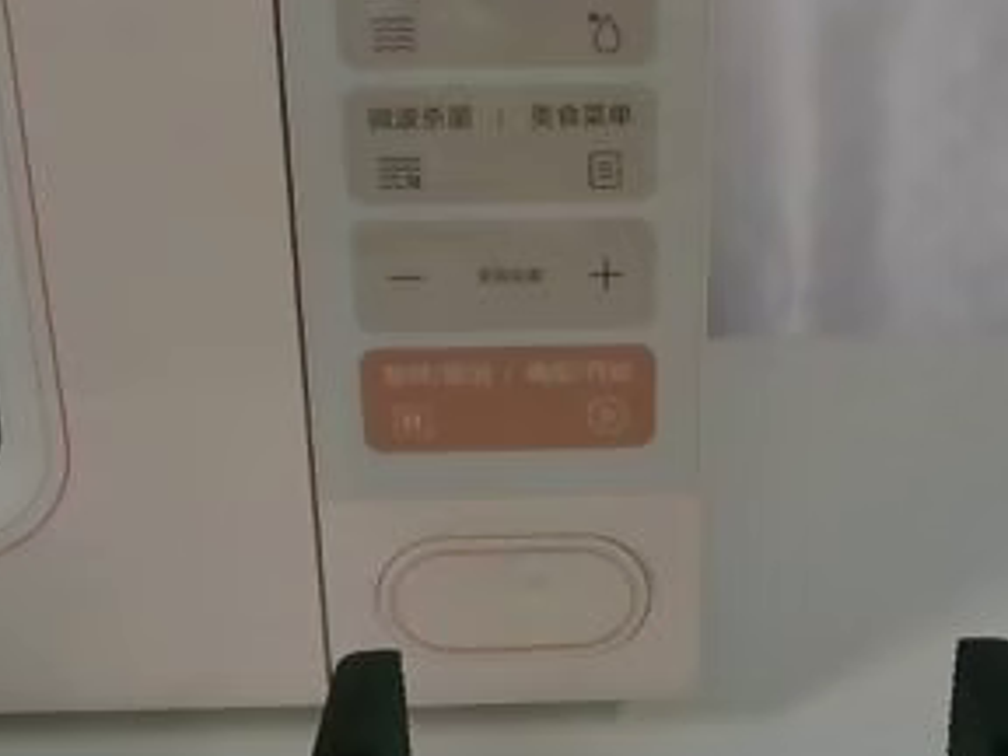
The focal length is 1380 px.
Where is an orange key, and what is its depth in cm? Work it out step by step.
Position in the image: (516, 404)
Opposite edges: (362, 402), (655, 396)
Size in the image = sqrt((655 - 362)^2 + (402 - 396)^2) = 293 px
True size: about 5.9 cm
Distance from the camera = focal length * true size / size in the image = 1380 * 5.9 / 293 = 27.8 cm
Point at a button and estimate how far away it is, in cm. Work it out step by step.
Position in the image: (516, 593)
Opposite edges: (379, 593), (649, 593)
Size in the image = 649 - 379 = 270 px
True size: about 5.7 cm
Distance from the camera = focal length * true size / size in the image = 1380 * 5.7 / 270 = 29.1 cm
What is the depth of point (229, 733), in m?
0.31
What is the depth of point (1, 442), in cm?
27.8
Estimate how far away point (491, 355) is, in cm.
27.3
